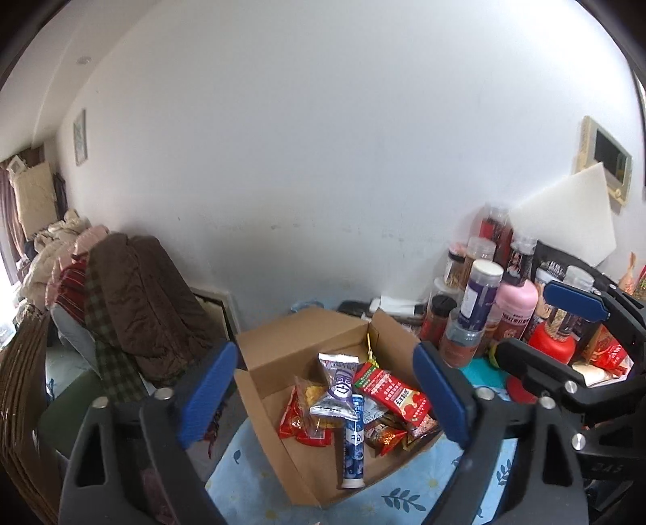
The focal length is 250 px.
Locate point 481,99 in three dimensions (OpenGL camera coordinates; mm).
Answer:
(333, 363, -339)

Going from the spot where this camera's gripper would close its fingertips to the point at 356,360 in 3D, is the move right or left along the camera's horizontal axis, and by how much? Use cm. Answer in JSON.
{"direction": "right", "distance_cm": 5.6}

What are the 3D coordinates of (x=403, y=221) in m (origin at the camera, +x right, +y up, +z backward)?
(0.186, 0.118, -0.539)

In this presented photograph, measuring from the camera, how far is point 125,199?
0.888m

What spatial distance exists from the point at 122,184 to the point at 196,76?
2.267 ft

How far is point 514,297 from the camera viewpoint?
1.273 feet

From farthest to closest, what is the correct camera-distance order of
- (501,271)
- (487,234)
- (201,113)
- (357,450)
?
(201,113) > (487,234) > (501,271) > (357,450)

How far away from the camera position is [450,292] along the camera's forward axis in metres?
0.493

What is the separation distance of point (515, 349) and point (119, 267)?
785 millimetres

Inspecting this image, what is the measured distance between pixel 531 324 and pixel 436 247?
296mm

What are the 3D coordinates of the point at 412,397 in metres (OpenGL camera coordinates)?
(0.136, -0.187, -0.322)

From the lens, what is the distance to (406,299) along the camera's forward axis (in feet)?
2.049

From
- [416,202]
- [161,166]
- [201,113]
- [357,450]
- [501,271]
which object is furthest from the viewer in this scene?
[161,166]

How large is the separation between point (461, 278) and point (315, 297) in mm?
417

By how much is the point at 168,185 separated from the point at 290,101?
0.556 m

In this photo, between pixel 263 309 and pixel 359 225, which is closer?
pixel 359 225

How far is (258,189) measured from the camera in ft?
2.070

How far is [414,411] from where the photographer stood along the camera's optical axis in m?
0.303

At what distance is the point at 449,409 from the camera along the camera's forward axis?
0.068 meters

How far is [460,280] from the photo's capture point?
456 millimetres

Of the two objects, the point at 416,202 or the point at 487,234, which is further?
the point at 416,202

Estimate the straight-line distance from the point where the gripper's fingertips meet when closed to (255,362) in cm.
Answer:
27.8

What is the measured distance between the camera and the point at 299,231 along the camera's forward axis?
0.647 m

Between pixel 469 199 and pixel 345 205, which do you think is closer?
pixel 469 199

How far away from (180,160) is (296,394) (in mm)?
786

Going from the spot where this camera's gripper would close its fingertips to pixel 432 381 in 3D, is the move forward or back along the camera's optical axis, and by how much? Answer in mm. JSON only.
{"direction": "back", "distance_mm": 45}

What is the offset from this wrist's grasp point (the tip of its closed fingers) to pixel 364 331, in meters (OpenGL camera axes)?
(0.077, -0.072, -0.311)
